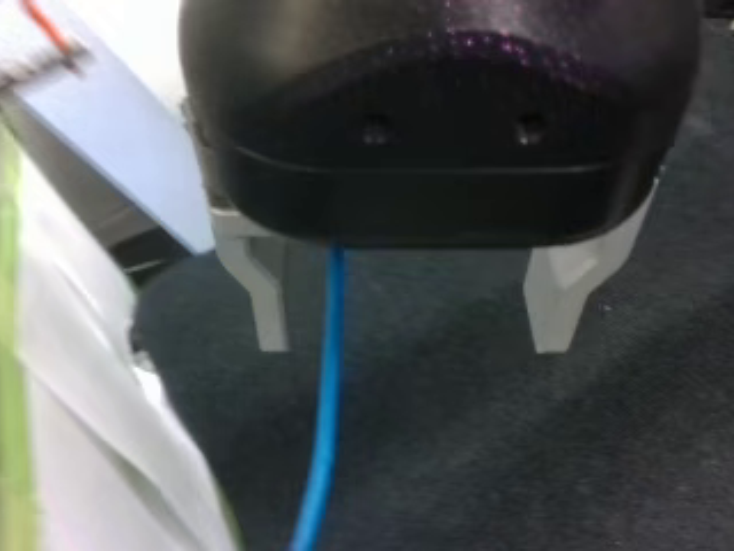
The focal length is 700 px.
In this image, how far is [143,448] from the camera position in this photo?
647 millimetres

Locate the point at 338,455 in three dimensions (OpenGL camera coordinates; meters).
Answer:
(-0.034, -0.213, -0.819)

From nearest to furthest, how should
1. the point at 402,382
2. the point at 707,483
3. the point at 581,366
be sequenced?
the point at 707,483
the point at 581,366
the point at 402,382

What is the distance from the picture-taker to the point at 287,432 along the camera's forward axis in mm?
842

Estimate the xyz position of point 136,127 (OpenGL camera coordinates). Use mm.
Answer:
(-351, 225, -1068)

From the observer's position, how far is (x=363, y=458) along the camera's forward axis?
802 mm

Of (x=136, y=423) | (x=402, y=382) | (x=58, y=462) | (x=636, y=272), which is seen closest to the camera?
(x=58, y=462)

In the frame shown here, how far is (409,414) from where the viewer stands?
2.672 ft

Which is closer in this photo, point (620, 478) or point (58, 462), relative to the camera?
point (58, 462)

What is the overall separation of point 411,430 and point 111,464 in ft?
1.183

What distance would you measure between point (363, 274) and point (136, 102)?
0.531 m

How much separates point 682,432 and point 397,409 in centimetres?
32.4

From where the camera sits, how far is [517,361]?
79.0cm

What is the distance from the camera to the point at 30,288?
574 mm

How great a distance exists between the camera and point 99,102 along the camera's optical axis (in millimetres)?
982

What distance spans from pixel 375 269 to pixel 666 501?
0.447 m

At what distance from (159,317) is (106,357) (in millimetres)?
164

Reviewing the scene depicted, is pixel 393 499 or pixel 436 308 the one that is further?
pixel 436 308

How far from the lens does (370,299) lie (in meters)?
0.888

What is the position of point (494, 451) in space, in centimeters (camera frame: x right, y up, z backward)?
(13.1, -18.1, -71.5)

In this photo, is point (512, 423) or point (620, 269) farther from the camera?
point (620, 269)

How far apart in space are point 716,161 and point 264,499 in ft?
2.218

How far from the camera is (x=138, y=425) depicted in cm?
68.6
